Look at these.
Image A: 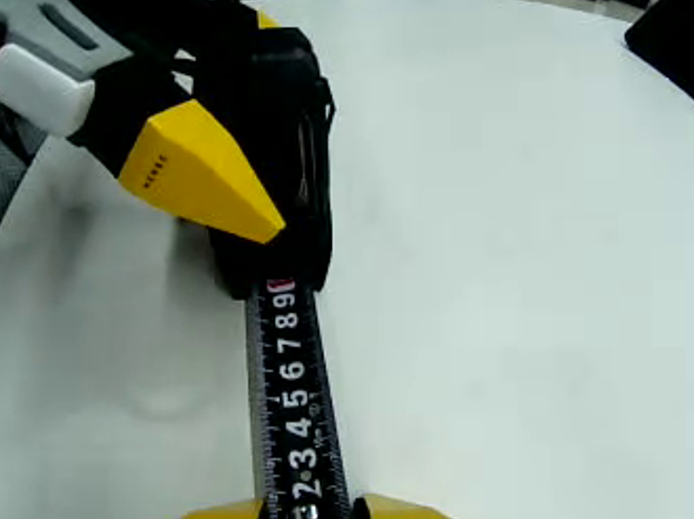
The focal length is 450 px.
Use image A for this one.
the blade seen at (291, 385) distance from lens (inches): 5.2
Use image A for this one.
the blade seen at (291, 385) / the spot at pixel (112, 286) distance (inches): 3.8
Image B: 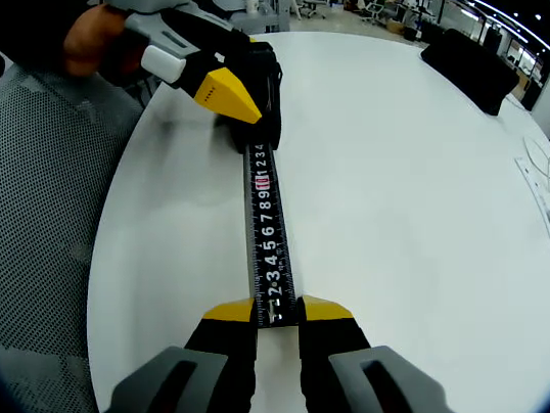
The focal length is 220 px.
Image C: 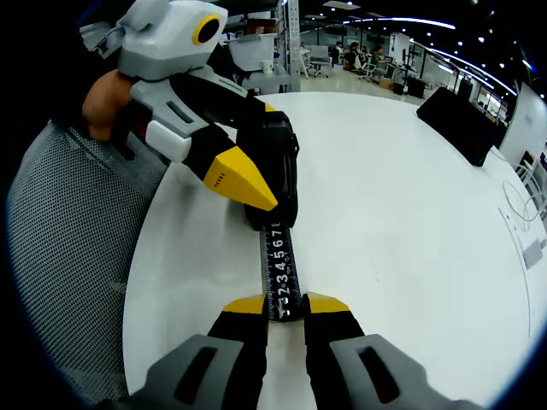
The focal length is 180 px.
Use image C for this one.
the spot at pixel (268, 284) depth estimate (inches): 4.6
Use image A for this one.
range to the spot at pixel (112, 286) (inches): 6.8
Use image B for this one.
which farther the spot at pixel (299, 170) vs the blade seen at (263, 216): spot at pixel (299, 170)
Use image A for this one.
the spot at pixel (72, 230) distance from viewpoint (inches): 7.7
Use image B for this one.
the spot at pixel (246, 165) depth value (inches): 6.7
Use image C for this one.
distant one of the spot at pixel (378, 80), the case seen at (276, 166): spot at pixel (378, 80)
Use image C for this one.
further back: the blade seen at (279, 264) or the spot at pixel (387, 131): spot at pixel (387, 131)
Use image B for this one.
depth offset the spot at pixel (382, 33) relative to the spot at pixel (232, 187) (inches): 84.7
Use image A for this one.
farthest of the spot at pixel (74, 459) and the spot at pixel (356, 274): spot at pixel (356, 274)
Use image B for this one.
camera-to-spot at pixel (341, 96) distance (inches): 9.4
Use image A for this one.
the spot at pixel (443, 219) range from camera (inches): 8.0
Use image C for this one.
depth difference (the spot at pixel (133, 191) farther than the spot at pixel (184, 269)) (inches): 1.8
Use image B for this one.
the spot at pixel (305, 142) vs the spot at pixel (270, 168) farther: spot at pixel (305, 142)
